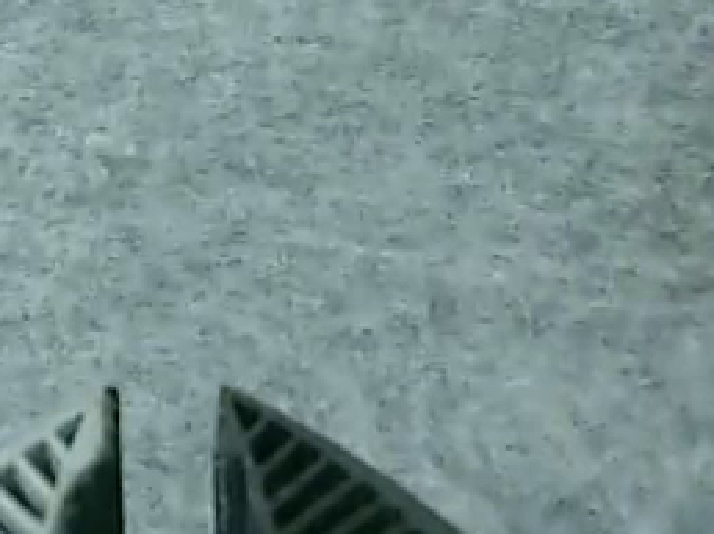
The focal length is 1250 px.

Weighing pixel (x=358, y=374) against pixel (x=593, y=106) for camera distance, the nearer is pixel (x=358, y=374).
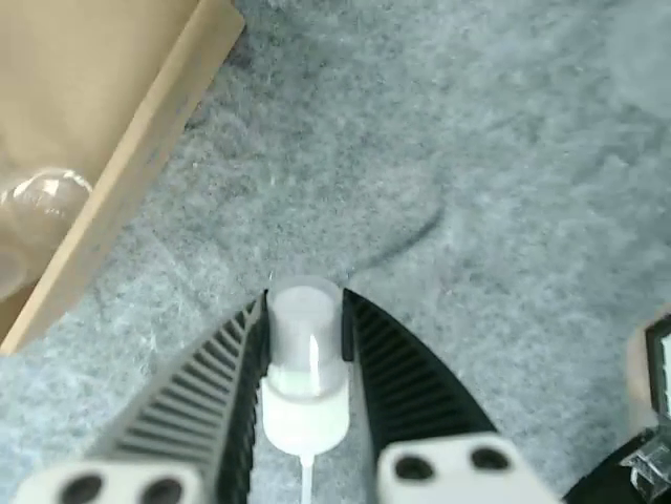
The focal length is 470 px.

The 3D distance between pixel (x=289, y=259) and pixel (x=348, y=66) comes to 8.5 cm.
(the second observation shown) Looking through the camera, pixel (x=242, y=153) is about 19.8 cm away.
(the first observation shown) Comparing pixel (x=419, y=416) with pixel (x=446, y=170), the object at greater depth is pixel (x=446, y=170).
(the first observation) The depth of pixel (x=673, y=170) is 28.6 cm.
